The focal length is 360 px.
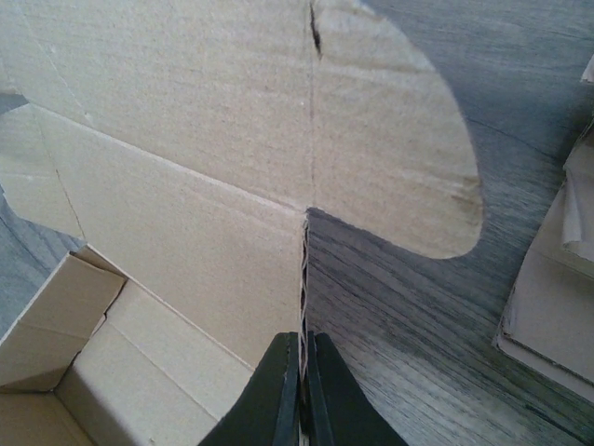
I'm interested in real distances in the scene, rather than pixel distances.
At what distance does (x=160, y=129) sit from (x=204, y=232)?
3.6 centimetres

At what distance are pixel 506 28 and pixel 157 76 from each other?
0.271 metres

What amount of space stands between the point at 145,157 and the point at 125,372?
0.151 m

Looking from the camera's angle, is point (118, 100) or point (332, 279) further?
point (332, 279)

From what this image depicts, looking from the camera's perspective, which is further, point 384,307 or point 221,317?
point 384,307

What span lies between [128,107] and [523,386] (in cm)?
21.2

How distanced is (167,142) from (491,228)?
184 mm

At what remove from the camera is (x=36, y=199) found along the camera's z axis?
20.7 centimetres

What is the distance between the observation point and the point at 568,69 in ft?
0.778

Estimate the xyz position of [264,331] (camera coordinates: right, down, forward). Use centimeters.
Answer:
(-1.2, 3.9, 13.0)

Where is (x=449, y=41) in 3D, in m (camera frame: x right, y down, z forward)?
(0.116, -0.138, 0.274)

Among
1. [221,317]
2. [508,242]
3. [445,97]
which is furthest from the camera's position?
[508,242]

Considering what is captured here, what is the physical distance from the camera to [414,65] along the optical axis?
60 millimetres

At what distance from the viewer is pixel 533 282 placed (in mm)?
178

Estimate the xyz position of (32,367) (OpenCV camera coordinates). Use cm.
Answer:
(-16.5, 9.0, 22.3)

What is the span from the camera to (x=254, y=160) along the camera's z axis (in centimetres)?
9.2

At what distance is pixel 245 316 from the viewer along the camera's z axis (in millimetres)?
134

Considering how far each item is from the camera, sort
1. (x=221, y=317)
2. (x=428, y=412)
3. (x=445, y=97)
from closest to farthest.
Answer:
(x=445, y=97), (x=221, y=317), (x=428, y=412)

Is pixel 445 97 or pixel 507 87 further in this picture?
pixel 507 87

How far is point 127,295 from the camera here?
0.774 feet

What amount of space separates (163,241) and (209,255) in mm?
31

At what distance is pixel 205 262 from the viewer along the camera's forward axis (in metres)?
0.133

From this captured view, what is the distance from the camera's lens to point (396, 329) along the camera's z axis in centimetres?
20.3
